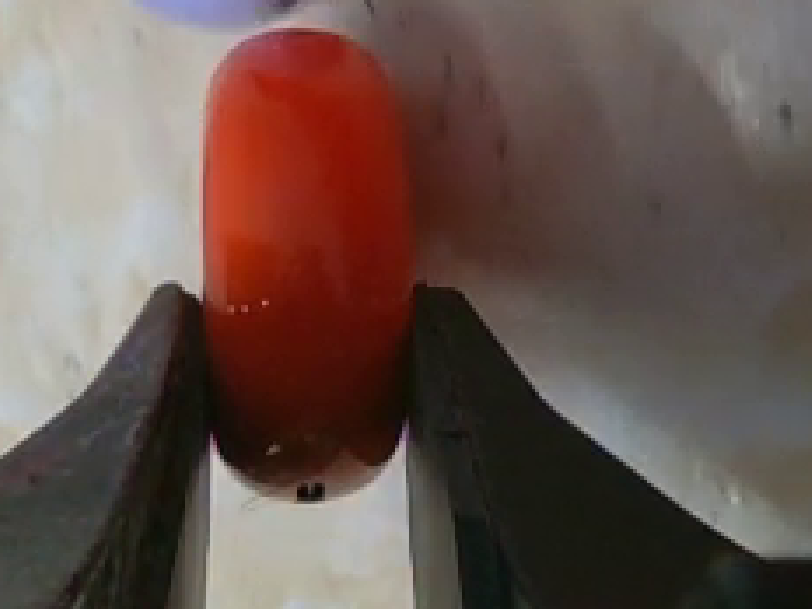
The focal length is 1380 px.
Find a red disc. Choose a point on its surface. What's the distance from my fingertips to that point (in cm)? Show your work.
Where the fingertips would meet: at (332, 316), depth ≈ 14.9 cm
Red disc: at (309, 222), depth ≈ 12.7 cm
Forward = object depth - fingertip depth = 12.7 - 14.9 = -2.2 cm
Right of the fingertips ≈ -0.2 cm
Down from the fingertips ≈ -1.2 cm
Straight-line distance = sqrt(forward^2 + right^2 + down^2) = sqrt((-2.2)^2 + (-0.2)^2 + (-1.2)^2) = 2.5 cm
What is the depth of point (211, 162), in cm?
13.4
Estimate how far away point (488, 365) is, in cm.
11.7
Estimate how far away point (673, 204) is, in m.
0.136
